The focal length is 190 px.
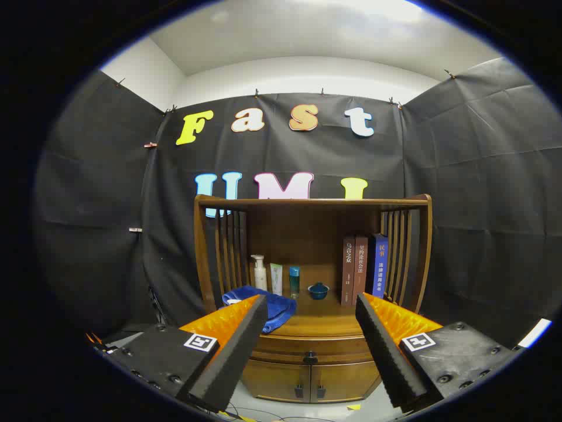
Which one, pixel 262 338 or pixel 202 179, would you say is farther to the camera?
pixel 202 179

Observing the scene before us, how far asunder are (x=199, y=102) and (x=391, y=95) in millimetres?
1591

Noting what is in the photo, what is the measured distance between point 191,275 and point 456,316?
159.9 centimetres

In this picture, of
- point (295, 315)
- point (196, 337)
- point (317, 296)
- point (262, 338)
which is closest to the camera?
point (196, 337)

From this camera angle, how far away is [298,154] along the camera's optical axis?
43.18 inches

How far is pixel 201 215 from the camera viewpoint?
1.471 feet

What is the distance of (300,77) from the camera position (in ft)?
4.002

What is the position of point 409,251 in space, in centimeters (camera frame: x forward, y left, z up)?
(42.9, -34.8, -12.8)

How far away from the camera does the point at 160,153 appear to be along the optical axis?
1.221 metres

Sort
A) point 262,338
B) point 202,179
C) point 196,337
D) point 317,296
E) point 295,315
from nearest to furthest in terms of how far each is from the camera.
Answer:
point 196,337, point 262,338, point 295,315, point 317,296, point 202,179

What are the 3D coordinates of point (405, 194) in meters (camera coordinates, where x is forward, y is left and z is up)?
(0.981, -0.744, 0.126)

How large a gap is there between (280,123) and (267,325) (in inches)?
48.37

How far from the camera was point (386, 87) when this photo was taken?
110.3 cm

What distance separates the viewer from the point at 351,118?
1085mm

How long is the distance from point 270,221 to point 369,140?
87.4 centimetres

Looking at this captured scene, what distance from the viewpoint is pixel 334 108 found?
43.80 inches

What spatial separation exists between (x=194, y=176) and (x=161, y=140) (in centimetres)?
56.4

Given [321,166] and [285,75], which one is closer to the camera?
[321,166]

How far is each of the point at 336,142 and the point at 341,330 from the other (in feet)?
3.631

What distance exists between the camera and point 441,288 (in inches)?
25.32

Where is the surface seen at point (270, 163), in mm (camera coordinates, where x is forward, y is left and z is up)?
(1124, 68, 324)

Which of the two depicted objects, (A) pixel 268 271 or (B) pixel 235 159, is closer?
(A) pixel 268 271

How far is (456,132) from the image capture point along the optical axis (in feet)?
1.967
